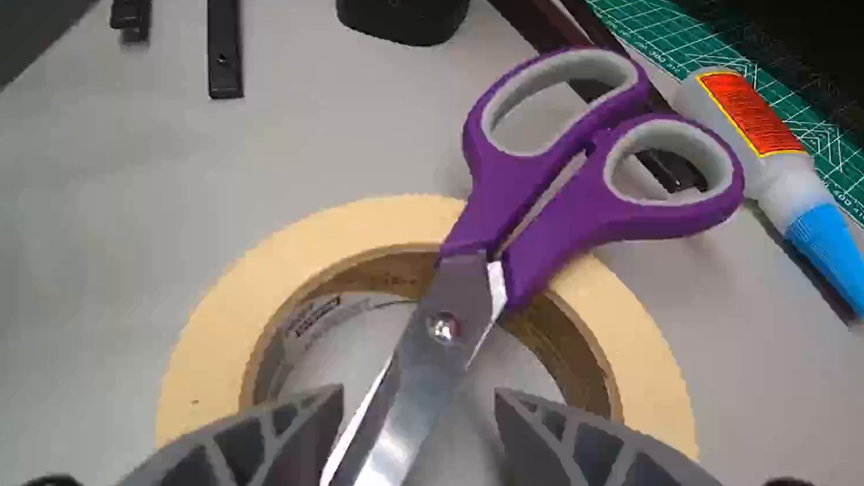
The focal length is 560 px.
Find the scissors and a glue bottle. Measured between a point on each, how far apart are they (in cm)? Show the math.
Scissors: pixel (500, 235), depth ≈ 13.5 cm
Glue bottle: pixel (789, 187), depth ≈ 17.9 cm
Difference in the image plane ≈ 10.6 cm
Depth difference = 17.9 − 13.5 = 4.4 cm
Straight-line distance = √(difference in the image plane² + depth difference²) = √(10.6² + 4.4²) = 11.5 cm
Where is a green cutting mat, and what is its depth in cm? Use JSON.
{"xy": [726, 21], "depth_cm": 28.4}
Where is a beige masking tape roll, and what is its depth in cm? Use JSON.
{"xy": [220, 357], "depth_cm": 11.9}
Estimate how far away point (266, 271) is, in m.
0.13
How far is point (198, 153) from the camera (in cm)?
19.0
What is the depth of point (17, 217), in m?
0.17
